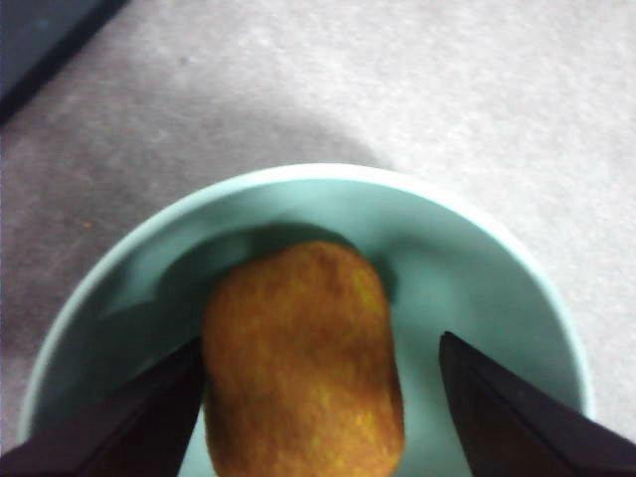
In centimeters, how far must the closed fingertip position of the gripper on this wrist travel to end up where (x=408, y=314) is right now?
3.8

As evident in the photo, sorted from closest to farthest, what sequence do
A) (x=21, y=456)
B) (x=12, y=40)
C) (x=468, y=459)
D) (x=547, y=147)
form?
1. (x=21, y=456)
2. (x=468, y=459)
3. (x=12, y=40)
4. (x=547, y=147)

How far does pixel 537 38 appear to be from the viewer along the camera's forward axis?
167 millimetres

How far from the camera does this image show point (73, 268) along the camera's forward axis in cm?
14.1

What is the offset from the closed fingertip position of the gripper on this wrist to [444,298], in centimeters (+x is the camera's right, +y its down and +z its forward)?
(3.5, -1.2, 1.2)

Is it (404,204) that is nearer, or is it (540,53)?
(404,204)

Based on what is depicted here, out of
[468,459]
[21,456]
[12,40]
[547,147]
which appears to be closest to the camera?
[21,456]

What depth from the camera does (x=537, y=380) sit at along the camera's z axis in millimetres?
117

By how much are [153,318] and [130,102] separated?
0.072 meters

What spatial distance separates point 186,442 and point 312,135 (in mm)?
100

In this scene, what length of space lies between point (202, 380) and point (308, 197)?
5.5 centimetres

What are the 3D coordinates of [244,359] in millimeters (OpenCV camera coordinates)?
(-18, 27, 103)

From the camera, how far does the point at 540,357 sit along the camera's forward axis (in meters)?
0.114

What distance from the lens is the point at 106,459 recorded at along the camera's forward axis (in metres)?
0.076

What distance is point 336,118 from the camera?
0.155m

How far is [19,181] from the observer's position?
0.139 m

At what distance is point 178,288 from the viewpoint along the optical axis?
0.394ft

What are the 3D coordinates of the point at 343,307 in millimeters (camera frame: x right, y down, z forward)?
(4, 17, 110)

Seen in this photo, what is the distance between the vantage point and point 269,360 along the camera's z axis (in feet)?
0.333

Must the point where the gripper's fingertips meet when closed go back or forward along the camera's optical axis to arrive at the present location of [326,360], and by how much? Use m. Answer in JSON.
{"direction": "back", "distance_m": 0.020}

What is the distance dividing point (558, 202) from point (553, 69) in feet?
0.162

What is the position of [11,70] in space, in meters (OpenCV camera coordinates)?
(-0.094, -0.051, 0.136)

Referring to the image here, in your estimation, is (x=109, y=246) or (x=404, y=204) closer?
(x=404, y=204)

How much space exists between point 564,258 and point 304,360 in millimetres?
115

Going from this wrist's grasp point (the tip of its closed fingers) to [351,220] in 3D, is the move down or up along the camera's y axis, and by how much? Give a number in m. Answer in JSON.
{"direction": "up", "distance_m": 0.035}

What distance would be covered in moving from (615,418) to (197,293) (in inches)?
6.28

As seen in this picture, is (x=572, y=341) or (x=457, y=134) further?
(x=457, y=134)
